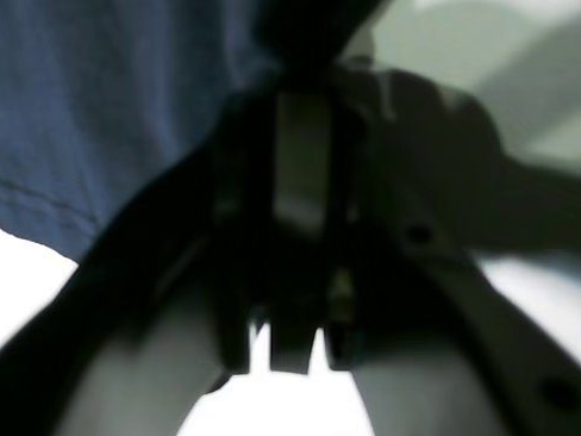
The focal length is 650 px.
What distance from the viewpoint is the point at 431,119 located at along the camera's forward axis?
0.337 feet

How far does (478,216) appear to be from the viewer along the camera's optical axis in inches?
4.29

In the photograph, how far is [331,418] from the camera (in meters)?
0.169

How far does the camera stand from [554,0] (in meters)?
0.084

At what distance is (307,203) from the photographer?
96mm

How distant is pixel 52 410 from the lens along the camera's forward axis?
60mm

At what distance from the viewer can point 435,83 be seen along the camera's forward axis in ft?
0.329

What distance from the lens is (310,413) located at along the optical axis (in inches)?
6.82

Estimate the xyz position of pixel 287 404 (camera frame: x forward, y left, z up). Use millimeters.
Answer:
(177, 1, -49)

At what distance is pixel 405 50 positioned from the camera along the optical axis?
99mm

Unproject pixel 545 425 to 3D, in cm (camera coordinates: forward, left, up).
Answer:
(5.9, -2.2, -1.8)
